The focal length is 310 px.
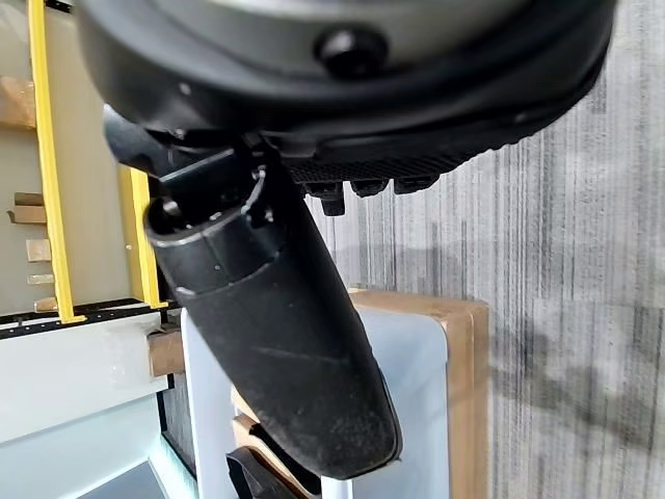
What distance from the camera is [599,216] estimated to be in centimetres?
45.1

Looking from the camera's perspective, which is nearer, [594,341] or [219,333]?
[219,333]

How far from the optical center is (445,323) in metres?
0.52

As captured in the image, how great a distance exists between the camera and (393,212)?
0.71 m

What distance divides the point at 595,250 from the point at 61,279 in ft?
5.52

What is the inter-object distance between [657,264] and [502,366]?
27.5 cm

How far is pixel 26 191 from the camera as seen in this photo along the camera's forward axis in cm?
129.7

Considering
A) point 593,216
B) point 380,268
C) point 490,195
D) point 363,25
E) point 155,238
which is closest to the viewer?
point 363,25

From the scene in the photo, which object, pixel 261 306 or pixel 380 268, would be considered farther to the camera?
pixel 380 268

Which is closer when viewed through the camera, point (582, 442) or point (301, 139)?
point (301, 139)

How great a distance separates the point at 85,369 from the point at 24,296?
537 mm

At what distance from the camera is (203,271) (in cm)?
6.8

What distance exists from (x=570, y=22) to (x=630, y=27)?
581 millimetres

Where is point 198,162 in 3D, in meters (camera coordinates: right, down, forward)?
(-0.027, -0.020, 0.064)

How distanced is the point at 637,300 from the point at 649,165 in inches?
7.16

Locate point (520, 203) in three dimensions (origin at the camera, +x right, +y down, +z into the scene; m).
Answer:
(0.314, -0.096, 0.523)

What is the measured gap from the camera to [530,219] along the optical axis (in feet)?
1.69

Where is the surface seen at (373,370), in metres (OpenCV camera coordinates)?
(0.012, 0.032, 0.091)

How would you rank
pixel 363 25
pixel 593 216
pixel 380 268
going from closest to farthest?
pixel 363 25 < pixel 593 216 < pixel 380 268

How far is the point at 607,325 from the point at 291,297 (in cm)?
56.8

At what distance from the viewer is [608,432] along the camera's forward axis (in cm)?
46.6

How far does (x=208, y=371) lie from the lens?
578 millimetres

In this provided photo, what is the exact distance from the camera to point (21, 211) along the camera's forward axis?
1.23 metres
